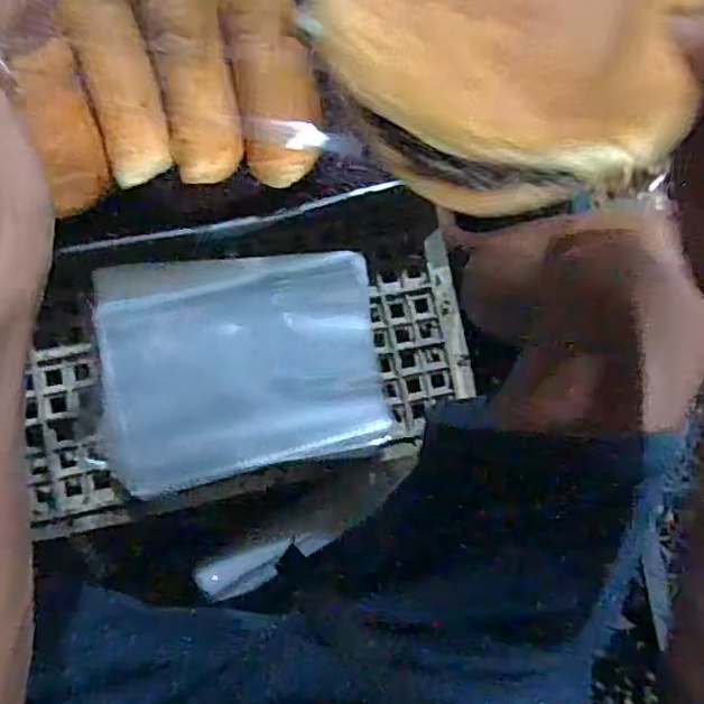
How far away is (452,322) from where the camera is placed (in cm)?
54.8

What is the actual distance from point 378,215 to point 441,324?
4.24 inches

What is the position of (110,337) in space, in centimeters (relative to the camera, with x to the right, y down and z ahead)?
(-18.1, -1.1, 47.4)

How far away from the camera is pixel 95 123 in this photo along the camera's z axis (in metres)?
0.43

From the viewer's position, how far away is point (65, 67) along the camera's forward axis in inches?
16.11

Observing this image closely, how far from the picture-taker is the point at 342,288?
50.8 centimetres

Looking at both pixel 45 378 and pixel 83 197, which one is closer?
pixel 83 197

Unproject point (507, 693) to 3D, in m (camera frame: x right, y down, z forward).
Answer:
(0.091, 0.199, 0.368)

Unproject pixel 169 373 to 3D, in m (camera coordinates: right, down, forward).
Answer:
(-0.140, 0.017, 0.487)

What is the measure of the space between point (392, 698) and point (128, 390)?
281 millimetres

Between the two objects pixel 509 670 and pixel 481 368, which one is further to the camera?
pixel 481 368

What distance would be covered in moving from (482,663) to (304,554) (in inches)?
6.38

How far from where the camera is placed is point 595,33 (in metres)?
0.21

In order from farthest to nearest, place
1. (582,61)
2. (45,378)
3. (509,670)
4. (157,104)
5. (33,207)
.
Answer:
(45,378) > (157,104) > (509,670) > (33,207) > (582,61)

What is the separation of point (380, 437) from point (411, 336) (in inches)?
3.74

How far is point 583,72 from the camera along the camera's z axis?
21.0cm

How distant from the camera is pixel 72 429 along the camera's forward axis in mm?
504

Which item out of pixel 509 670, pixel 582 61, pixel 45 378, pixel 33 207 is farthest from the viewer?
pixel 45 378

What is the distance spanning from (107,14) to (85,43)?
0.02 m

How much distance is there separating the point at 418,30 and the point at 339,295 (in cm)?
29.9

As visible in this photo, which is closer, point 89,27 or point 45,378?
point 89,27

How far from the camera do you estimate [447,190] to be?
0.792ft

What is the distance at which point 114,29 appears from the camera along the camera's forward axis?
41.3 centimetres
